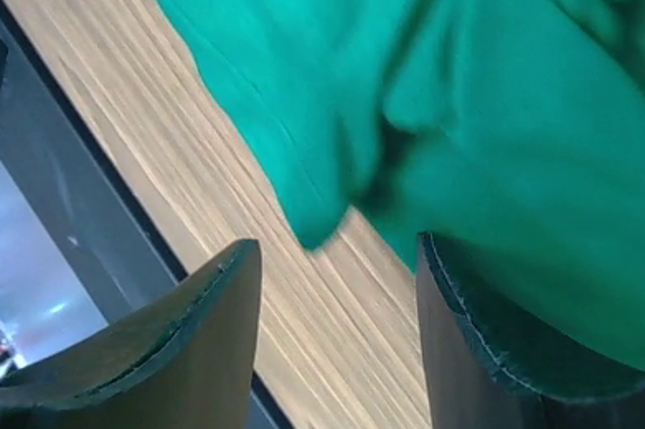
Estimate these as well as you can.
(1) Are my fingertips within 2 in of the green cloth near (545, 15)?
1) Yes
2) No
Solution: 2
